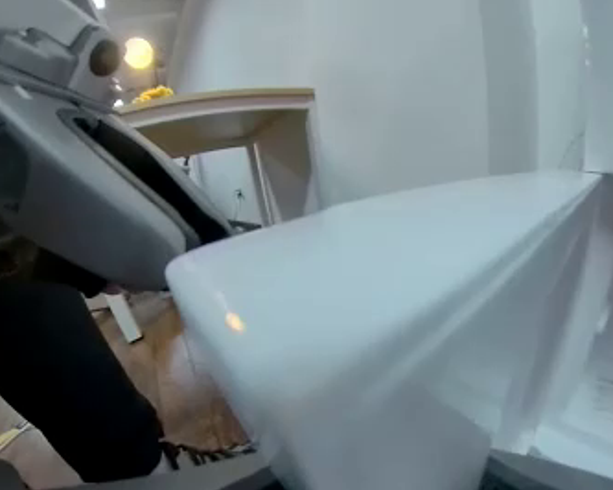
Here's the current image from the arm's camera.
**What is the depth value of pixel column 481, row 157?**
It's 39.2 centimetres away.

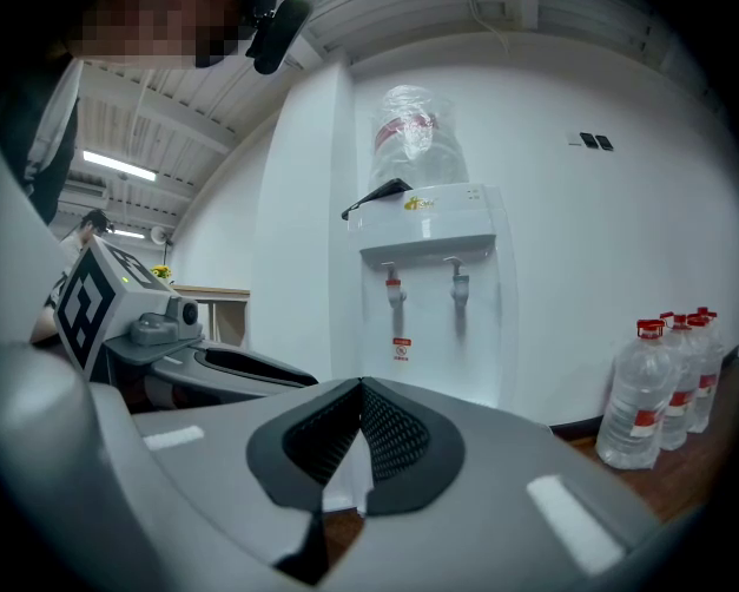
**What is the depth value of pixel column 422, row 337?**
It's 30.9 centimetres away.

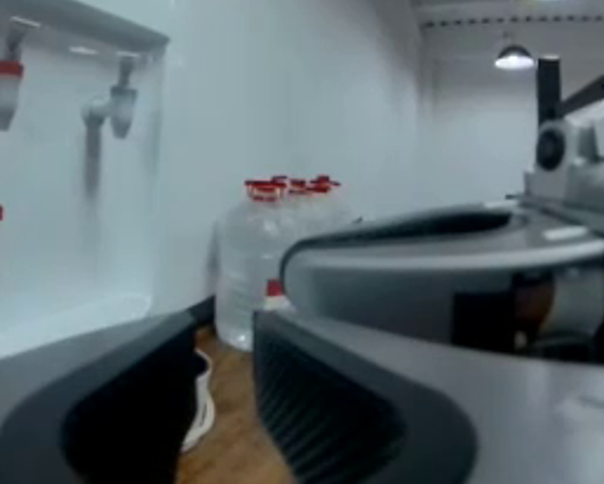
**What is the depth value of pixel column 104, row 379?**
It's 7.1 centimetres away.

